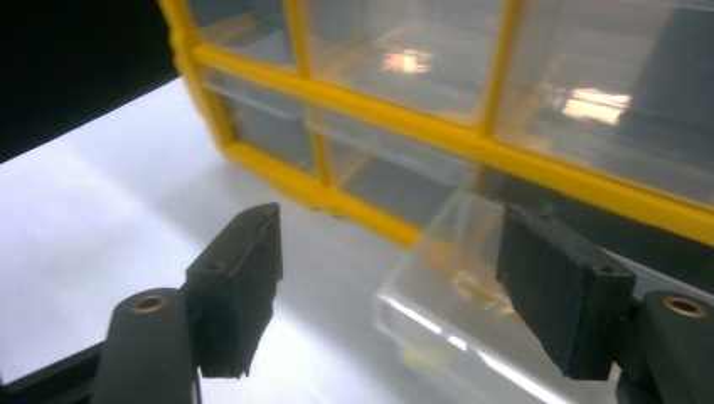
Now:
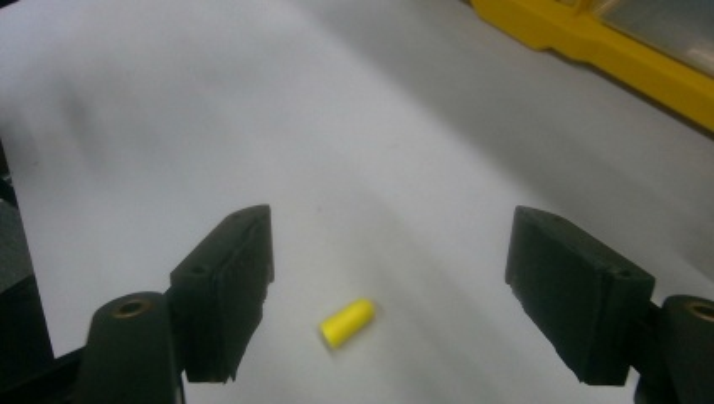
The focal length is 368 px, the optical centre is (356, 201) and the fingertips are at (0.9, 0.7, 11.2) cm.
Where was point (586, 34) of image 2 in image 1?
[330, 201]
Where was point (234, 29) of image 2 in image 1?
[82, 225]
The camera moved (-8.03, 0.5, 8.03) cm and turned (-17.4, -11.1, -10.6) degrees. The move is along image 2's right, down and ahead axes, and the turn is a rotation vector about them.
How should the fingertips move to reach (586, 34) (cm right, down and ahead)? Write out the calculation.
Same point in image 1: (330, 201)
Lens distortion: small
With the camera's turn undone = (330, 201) rotated by (17.4, 11.1, 10.6) degrees = (414, 87)
Parallax in x = 414 - 586 = -172 px
Pixels from centre = 414 - 356 = 58 px
Depth = (focal length · move right - pixels from centre · move ahead) / parallax = (368 · (-8.03) - 58 · 8.03) / (-172) = (-2955.04 - 465.74) / (-172) = -3420.78 / (-172) = 19.9 cm
Right of the camera ≈ 12.6 cm
Down from the camera ≈ -9.2 cm
Offset = (right, down, depth) - fingertips = (12.6, -9.2, 19.9) - (0.9, 0.7, 11.2) = (11.7, -9.9, 8.7) cm
If I closed now, would that point be between the fingertips? no
